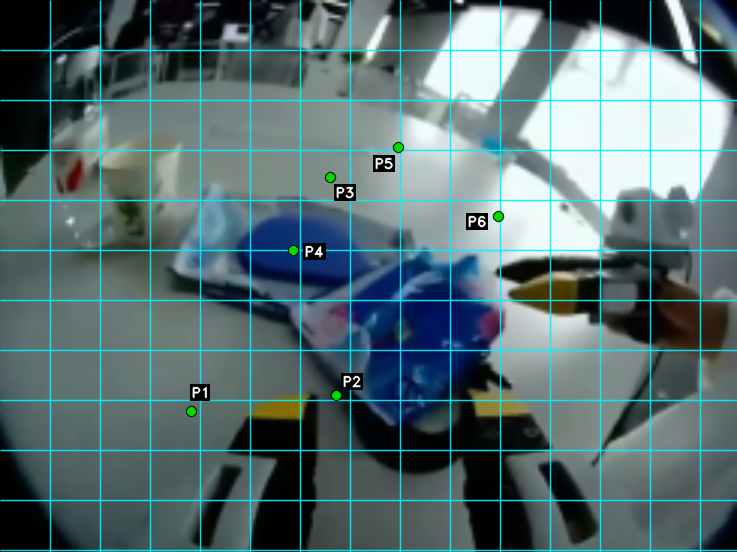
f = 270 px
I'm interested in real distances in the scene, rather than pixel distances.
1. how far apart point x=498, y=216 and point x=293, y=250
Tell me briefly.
Around 426 millimeters, point to point.
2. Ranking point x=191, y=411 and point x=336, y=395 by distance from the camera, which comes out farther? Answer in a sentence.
Point x=336, y=395 is more distant.
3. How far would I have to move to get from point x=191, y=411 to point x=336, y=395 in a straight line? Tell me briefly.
Estimated: 93 millimeters.
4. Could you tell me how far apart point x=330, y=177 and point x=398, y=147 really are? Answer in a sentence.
The distance is about 282 millimeters.
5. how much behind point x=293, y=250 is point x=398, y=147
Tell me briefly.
By about 335 millimeters.
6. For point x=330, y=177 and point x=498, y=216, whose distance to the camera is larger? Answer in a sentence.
Point x=498, y=216 is deeper.
